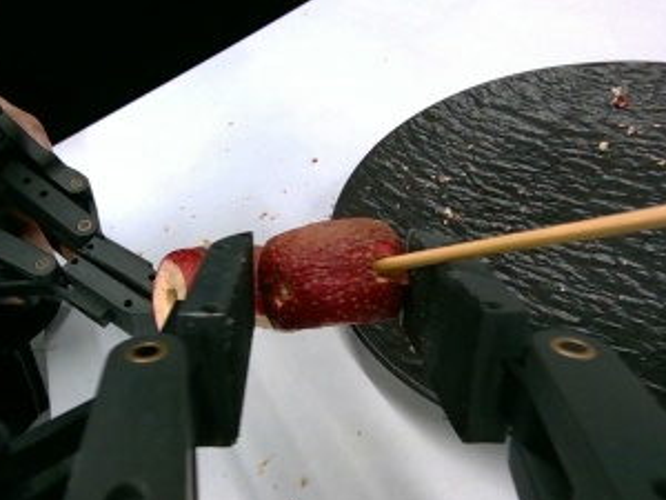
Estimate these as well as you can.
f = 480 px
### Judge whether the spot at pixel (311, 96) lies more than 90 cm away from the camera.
nope

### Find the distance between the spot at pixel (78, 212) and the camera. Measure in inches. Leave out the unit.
7.0

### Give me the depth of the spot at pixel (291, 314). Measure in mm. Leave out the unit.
100

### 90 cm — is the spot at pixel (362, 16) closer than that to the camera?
yep

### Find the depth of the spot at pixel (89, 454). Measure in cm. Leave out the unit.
5.0

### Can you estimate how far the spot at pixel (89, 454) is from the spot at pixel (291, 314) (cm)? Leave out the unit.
5.4

